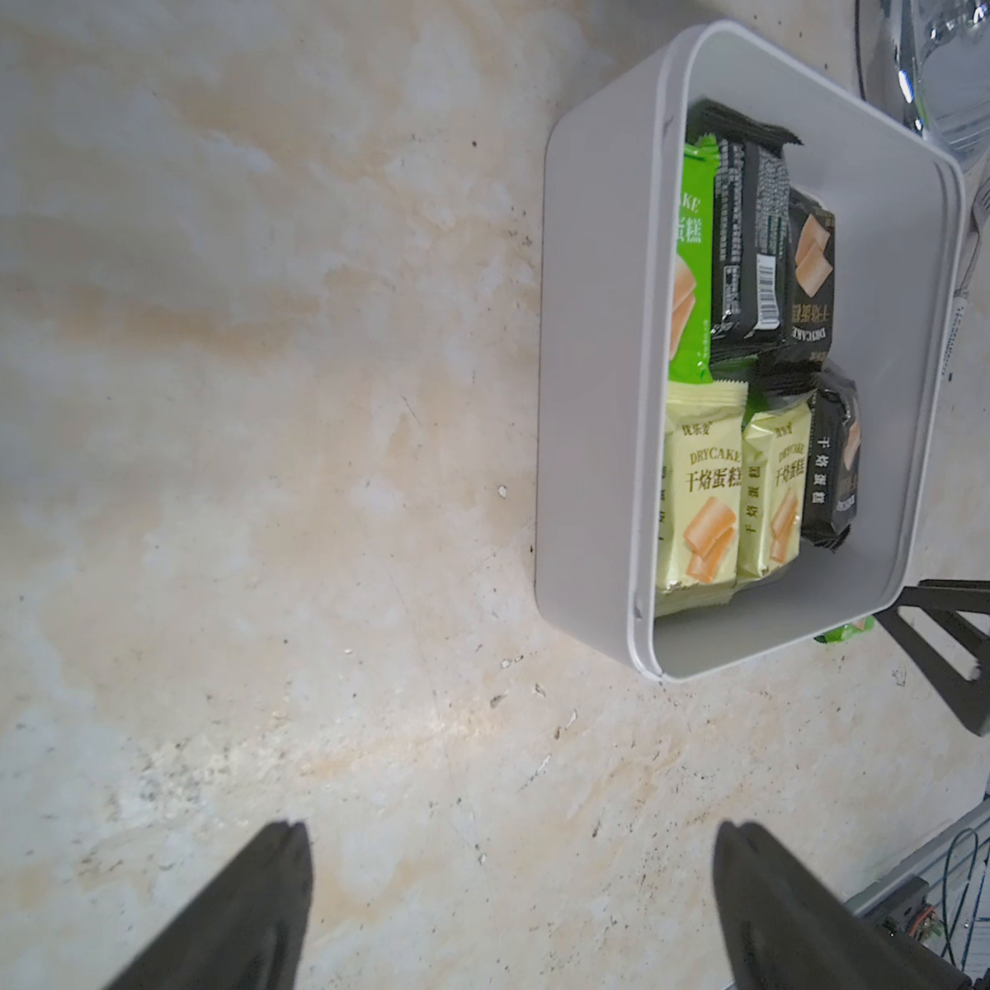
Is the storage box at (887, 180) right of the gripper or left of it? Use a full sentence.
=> Compared with the jaws, the storage box at (887, 180) is off to the right.
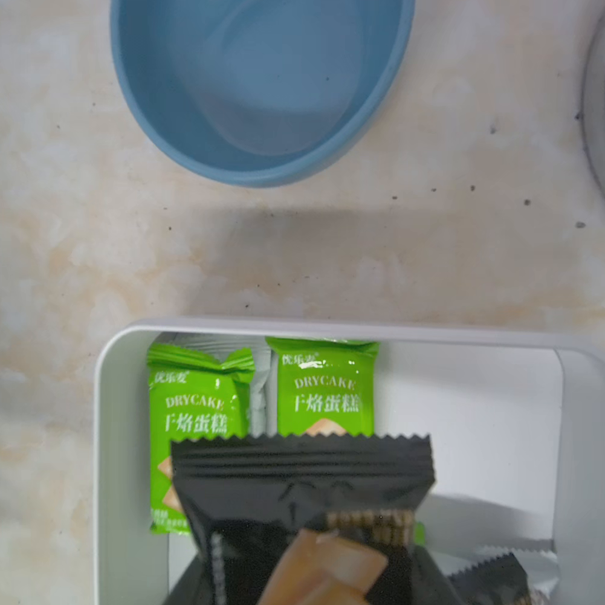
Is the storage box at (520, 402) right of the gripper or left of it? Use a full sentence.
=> Compared with the jaws, the storage box at (520, 402) is off to the right.
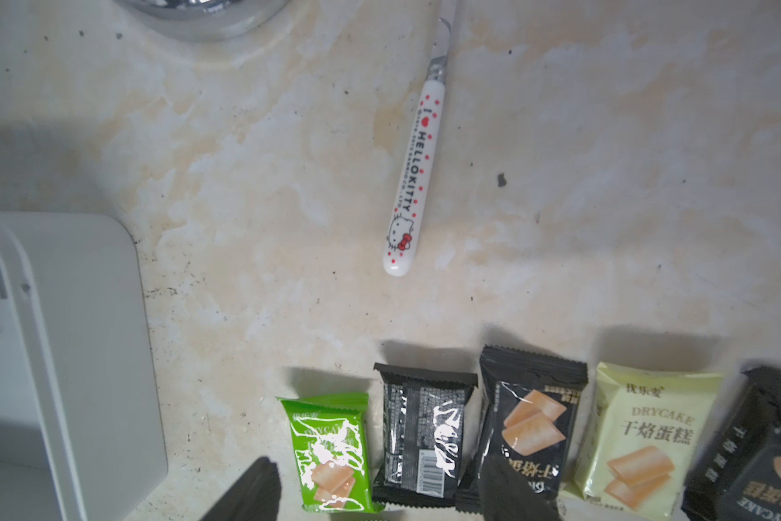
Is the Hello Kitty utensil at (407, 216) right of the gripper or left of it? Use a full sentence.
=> Compared with the jaws, the Hello Kitty utensil at (407, 216) is off to the right.
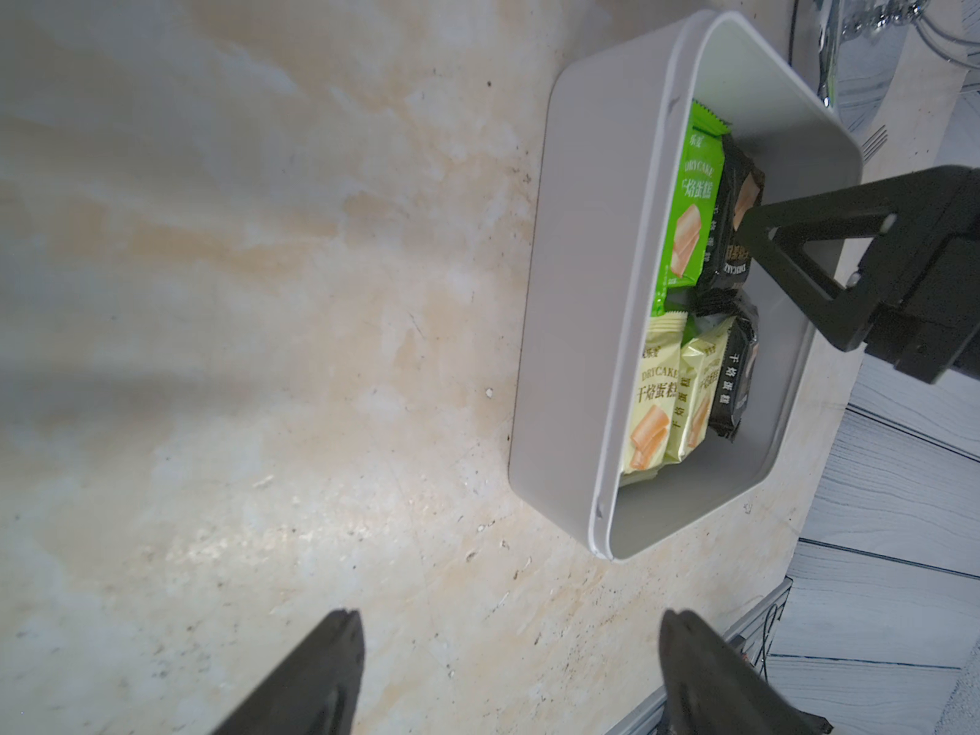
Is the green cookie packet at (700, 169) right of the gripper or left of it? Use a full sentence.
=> Compared with the jaws, the green cookie packet at (700, 169) is off to the right.
